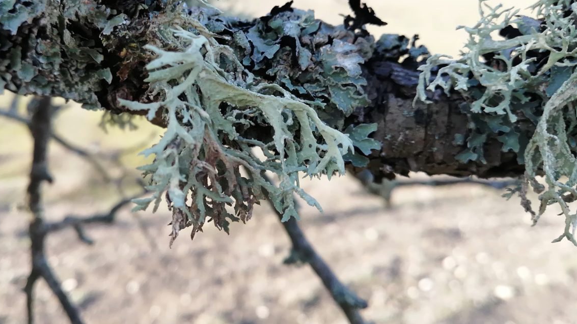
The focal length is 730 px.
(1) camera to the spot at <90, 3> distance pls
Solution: 14.6 centimetres
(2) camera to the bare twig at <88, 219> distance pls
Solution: 29.7 centimetres
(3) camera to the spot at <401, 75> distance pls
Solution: 16.9 centimetres
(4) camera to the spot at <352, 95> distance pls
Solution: 16.1 centimetres
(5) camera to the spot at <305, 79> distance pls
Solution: 16.0 centimetres
